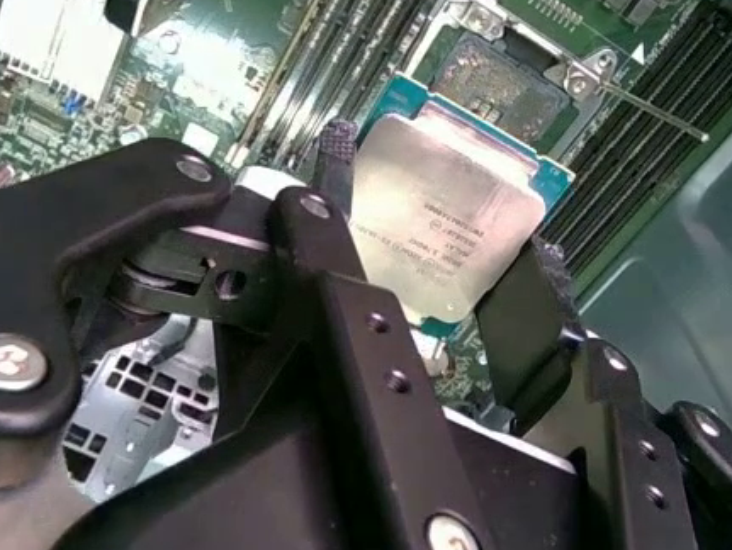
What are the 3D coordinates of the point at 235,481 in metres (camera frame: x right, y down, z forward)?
(-0.013, 0.020, 0.066)

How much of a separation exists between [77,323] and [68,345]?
23 millimetres

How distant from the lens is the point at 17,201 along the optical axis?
0.081 m

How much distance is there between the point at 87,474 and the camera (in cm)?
30.1

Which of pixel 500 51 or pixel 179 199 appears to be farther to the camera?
pixel 500 51

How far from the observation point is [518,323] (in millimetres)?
140

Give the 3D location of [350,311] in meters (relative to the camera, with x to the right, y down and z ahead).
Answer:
(-0.002, 0.005, 0.086)

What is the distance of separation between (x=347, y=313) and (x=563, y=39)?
209 mm

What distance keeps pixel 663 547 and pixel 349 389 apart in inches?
1.58

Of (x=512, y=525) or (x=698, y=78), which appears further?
(x=698, y=78)

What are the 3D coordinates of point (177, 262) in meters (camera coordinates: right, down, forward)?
(-0.028, -0.002, 0.100)

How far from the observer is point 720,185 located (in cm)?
27.1

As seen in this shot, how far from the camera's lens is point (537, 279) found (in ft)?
0.461

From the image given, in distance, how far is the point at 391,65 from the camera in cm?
26.4

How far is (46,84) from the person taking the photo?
0.271 meters

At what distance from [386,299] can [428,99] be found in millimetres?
60

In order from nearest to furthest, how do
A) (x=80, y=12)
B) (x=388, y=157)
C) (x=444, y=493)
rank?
(x=444, y=493), (x=388, y=157), (x=80, y=12)

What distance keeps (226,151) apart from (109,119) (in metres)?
0.050

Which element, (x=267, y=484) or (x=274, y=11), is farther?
(x=274, y=11)

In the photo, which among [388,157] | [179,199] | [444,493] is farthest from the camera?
[388,157]

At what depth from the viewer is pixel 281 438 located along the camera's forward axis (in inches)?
2.90

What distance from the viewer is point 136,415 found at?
13.31 inches
